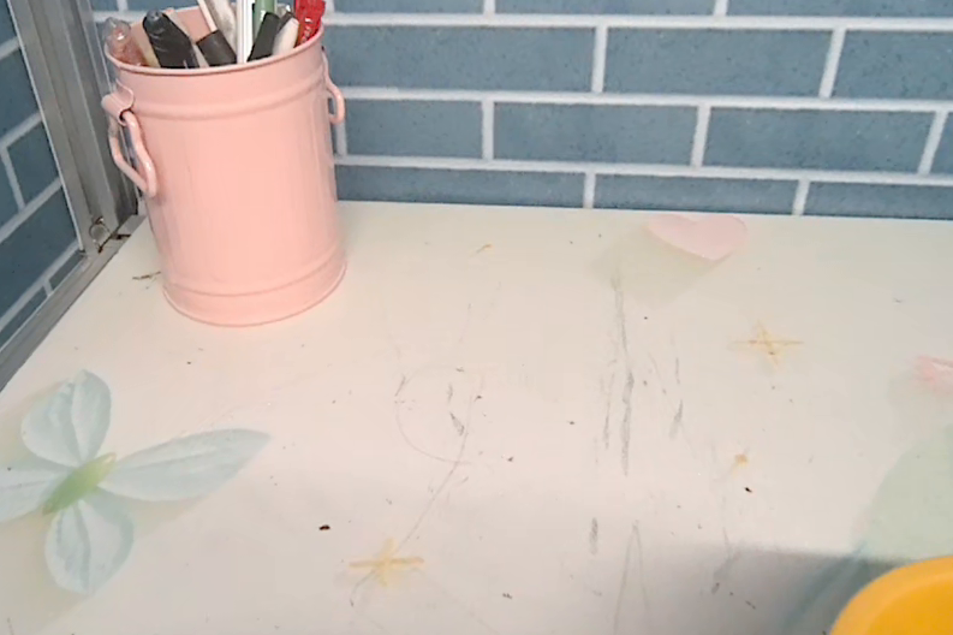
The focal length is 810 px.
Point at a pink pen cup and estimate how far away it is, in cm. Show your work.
Pixel: (216, 135)
Opposite edges: (222, 68), (232, 325)
Size in pixels = sqrt((232 - 222)**2 + (325 - 68)**2) = 257 px
Physical size ~ 11.5 cm
Depth = focal length * physical size / size in pixels = 810 * 11.5 / 257 = 36.2 cm
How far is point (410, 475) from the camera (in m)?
0.303
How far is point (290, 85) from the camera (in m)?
0.342
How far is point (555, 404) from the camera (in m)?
0.332
